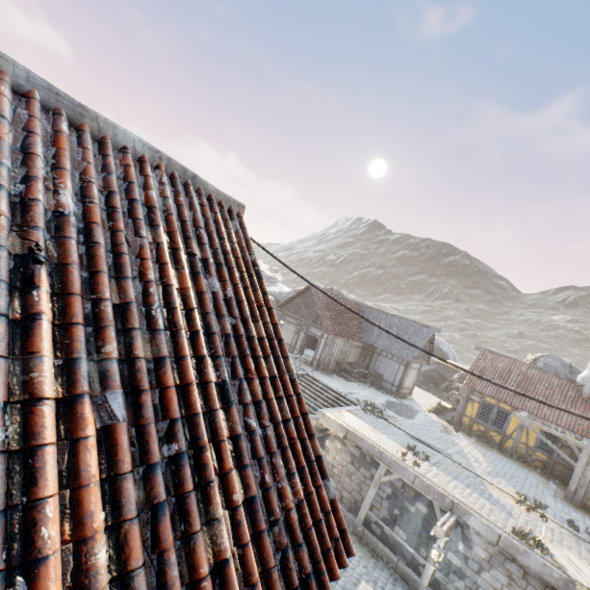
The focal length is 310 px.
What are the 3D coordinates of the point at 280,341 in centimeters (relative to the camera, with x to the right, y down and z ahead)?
(-17, 56, 368)

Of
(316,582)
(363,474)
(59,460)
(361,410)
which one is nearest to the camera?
(59,460)

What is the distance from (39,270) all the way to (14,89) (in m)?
1.63

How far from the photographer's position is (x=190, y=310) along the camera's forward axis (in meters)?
2.67

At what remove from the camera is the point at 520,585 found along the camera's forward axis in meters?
9.36

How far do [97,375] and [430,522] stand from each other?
1367cm

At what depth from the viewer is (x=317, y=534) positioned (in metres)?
2.68

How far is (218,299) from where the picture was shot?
3.06 m

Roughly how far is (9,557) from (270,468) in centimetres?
174

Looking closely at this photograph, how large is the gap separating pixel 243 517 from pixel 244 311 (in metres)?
1.85

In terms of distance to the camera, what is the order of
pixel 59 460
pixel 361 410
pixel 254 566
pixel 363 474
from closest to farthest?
pixel 59 460 → pixel 254 566 → pixel 363 474 → pixel 361 410

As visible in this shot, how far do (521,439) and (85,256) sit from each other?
24.7 metres

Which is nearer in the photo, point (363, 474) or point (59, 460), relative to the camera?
point (59, 460)

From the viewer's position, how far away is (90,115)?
276cm

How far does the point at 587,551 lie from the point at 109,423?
16787 mm

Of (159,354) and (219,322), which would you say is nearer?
(159,354)

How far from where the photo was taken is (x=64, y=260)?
1.97m

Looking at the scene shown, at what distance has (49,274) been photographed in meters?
1.89

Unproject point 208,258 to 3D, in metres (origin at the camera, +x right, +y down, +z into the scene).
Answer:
(-0.91, -0.38, 3.24)

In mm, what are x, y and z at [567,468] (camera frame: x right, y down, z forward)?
(15084, 9618, 17041)

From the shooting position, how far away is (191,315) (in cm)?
265

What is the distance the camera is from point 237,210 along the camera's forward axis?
4407 mm
